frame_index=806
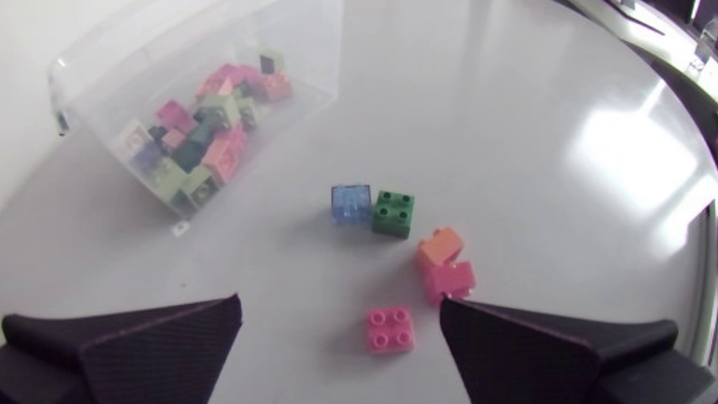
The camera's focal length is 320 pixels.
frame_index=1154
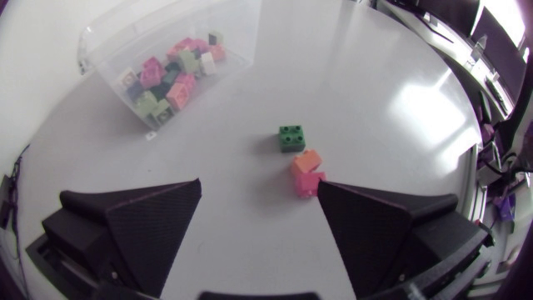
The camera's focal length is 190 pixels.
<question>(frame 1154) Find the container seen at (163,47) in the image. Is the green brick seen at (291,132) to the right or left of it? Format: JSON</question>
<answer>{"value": "right"}</answer>
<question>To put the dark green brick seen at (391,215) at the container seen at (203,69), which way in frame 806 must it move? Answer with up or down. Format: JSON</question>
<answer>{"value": "up"}</answer>
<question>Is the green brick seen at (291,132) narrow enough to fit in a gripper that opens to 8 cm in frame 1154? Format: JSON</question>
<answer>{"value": true}</answer>
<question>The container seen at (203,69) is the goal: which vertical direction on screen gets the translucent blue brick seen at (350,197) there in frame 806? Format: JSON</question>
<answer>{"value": "up"}</answer>
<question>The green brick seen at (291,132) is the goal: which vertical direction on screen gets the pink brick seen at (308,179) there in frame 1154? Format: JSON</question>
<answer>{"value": "up"}</answer>
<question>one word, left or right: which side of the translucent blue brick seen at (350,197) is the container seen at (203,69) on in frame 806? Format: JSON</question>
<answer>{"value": "left"}</answer>
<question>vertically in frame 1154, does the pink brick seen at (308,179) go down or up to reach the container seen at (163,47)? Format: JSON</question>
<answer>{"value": "up"}</answer>
